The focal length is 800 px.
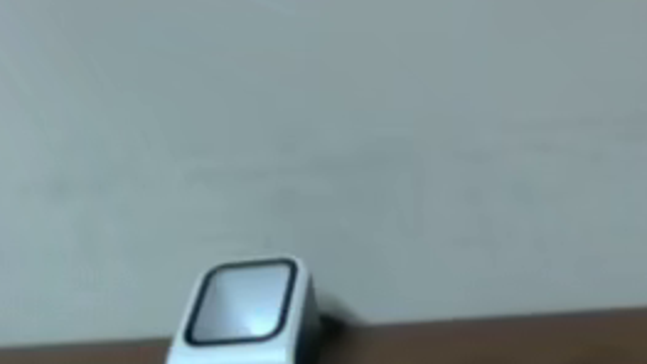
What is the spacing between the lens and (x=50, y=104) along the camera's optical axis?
0.679m

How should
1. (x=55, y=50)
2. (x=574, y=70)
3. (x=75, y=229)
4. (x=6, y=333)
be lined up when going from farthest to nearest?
1. (x=6, y=333)
2. (x=75, y=229)
3. (x=55, y=50)
4. (x=574, y=70)

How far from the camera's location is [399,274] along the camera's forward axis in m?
0.649

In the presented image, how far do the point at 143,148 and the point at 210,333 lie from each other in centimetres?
18.6

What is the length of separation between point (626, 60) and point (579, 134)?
0.063 meters

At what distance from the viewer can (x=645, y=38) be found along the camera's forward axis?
0.547 m

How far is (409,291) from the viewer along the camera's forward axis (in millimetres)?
652

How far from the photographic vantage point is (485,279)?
2.075 ft

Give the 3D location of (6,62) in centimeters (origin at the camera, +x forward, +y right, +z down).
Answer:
(67.8, -24.5, -9.2)

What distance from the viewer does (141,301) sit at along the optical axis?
718 mm

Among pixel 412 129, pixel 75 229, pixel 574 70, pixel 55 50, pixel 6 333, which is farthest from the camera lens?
pixel 6 333

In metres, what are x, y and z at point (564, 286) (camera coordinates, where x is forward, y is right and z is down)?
(0.617, 0.194, 0.084)

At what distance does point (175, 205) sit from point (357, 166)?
158 mm

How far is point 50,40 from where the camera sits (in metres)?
0.663

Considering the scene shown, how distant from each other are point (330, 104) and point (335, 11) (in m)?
0.070

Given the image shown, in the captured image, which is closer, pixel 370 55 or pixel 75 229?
pixel 370 55

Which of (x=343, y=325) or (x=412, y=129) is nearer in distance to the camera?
(x=412, y=129)

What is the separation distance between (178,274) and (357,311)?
0.512ft

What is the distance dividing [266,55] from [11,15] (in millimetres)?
203

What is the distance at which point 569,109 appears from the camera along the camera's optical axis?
22.65 inches

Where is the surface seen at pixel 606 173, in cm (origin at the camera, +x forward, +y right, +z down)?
(58.3, 21.4, -0.7)

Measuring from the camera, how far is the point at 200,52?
634mm

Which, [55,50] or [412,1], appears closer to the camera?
[412,1]
